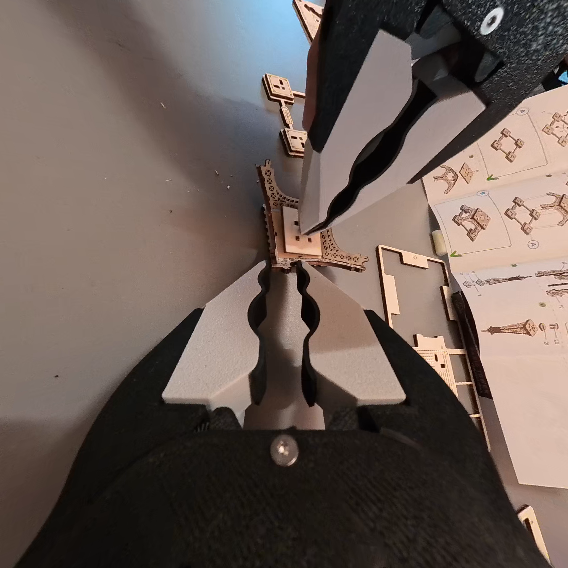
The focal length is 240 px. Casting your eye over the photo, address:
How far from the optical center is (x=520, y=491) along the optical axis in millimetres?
193

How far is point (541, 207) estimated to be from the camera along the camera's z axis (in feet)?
0.730

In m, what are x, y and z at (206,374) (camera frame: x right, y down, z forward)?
(-0.023, 0.026, 0.069)

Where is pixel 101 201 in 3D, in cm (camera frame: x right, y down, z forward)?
(-9.9, -4.5, 13.0)

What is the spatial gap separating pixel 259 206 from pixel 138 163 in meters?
0.077

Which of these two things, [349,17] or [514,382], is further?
[514,382]

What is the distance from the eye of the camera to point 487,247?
8.99 inches

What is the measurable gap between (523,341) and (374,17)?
0.790ft

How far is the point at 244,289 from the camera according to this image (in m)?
0.105

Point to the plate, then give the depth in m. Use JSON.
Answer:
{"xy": [289, 224], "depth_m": 0.161}

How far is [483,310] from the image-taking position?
0.204 meters

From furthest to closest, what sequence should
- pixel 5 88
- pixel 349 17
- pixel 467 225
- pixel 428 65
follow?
pixel 467 225 → pixel 5 88 → pixel 428 65 → pixel 349 17

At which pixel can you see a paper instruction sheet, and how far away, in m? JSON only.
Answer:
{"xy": [507, 215], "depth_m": 0.229}

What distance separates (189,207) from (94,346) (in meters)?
0.091

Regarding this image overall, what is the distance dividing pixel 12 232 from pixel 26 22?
0.138 m

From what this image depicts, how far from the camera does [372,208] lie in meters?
0.224

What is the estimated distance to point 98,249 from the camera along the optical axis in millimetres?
123

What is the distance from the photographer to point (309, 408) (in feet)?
0.469

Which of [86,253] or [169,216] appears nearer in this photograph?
[86,253]

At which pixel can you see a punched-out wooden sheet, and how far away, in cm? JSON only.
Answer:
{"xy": [387, 276], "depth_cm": 20.1}
